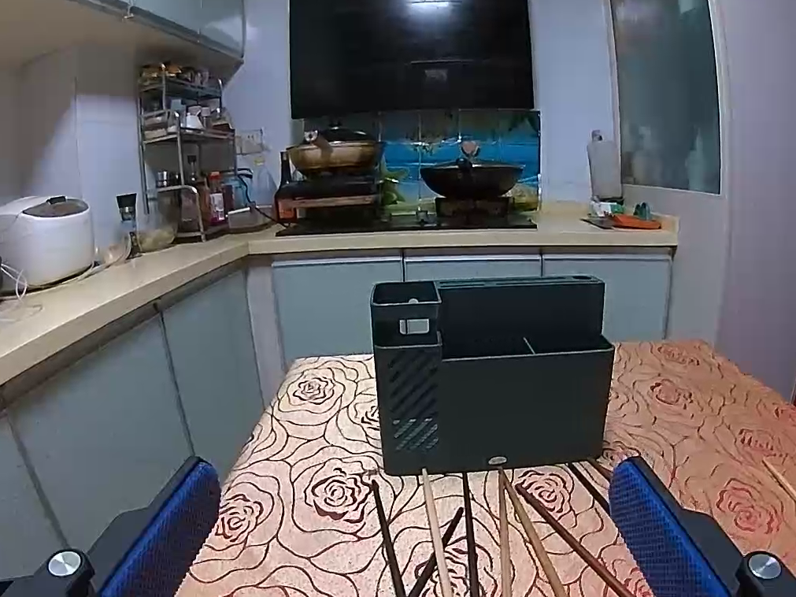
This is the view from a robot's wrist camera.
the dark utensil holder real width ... 8.1 in
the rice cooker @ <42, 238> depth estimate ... 32.9 in
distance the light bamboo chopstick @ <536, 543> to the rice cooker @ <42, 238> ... 43.4 in
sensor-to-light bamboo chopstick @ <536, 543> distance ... 12.9 in
